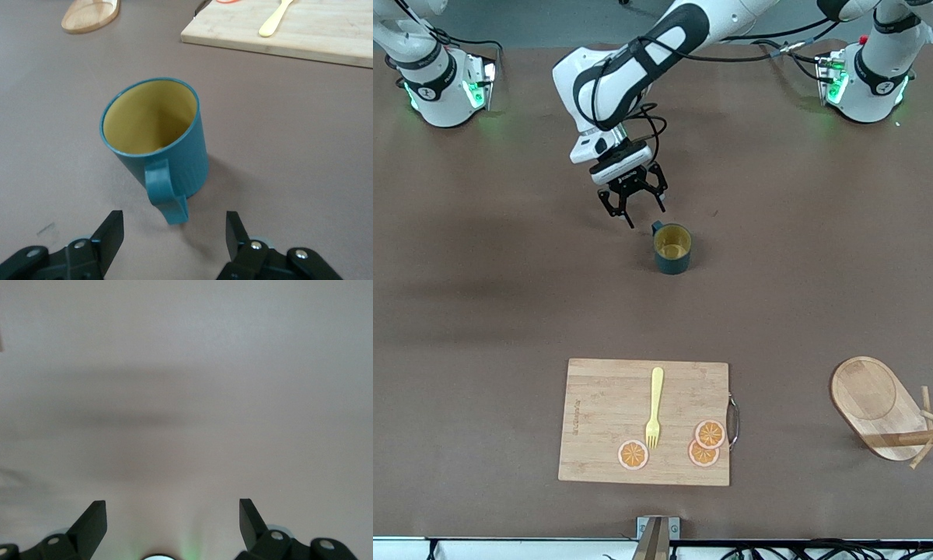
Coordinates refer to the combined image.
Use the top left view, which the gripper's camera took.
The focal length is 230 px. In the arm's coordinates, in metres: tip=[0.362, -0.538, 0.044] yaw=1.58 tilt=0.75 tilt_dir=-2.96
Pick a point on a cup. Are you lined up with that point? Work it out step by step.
Cup: at (154, 142)
Where the gripper would land, going straight down: (187, 245)
Error right in the image: about -0.030 m
Error up in the image: about 0.100 m
Image right, in the arm's axes = (cos(yaw), sin(yaw)) = (cos(1.58), sin(1.58)) = (-0.009, 1.000)
Image up, in the arm's axes = (-sin(yaw), cos(yaw)) = (-1.000, -0.009)
Move = error right * image right + error up * image up = -0.030 * (-0.009, 1.000) + 0.100 * (-1.000, -0.009) = (-0.100, -0.031) m
Target = tip + move = (0.362, -0.538) + (-0.100, -0.031) = (0.262, -0.569) m
Distance to move = sqrt((-0.100)^2 + (-0.031)^2) = 0.105 m
Lined up (within 0.02 m)? 0.105 >= 0.02, so no
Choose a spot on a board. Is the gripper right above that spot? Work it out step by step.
Board: at (291, 29)
Where the gripper would land, going straight down: (187, 245)
Error right in the image: about 0.172 m
Error up in the image: about 0.295 m
Image right, in the arm's axes = (cos(yaw), sin(yaw)) = (cos(1.58), sin(1.58)) = (-0.009, 1.000)
Image up, in the arm's axes = (-sin(yaw), cos(yaw)) = (-1.000, -0.009)
Move = error right * image right + error up * image up = 0.172 * (-0.009, 1.000) + 0.295 * (-1.000, -0.009) = (-0.297, 0.169) m
Target = tip + move = (0.362, -0.538) + (-0.297, 0.169) = (0.065, -0.369) m
Distance to move = sqrt((-0.297)^2 + 0.169^2) = 0.342 m
Lined up (within 0.02 m)? 0.342 >= 0.02, so no
